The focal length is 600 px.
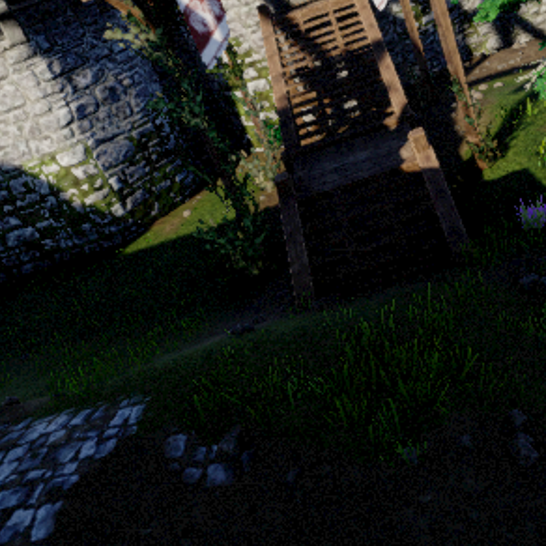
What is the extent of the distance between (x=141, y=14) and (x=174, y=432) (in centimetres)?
828

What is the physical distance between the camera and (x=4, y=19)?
677 inches

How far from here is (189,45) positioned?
23.3 metres

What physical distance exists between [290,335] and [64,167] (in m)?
13.6

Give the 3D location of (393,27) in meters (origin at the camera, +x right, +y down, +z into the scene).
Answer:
(4.48, -9.14, 20.60)

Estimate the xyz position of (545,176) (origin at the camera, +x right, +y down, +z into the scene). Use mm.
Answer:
(5762, -2031, 11919)

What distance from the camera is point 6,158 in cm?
1998

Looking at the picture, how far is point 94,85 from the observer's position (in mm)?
19448

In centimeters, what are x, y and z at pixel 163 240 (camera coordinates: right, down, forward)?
(-346, -125, 2022)

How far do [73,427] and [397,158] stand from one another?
795cm

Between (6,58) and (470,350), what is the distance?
16780 mm

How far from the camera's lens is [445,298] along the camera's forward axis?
940 centimetres

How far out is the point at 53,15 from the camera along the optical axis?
18200 millimetres

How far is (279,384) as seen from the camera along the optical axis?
25.7 ft

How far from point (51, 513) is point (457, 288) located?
222 inches

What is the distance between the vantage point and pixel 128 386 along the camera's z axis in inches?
367

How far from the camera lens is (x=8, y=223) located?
21260 millimetres
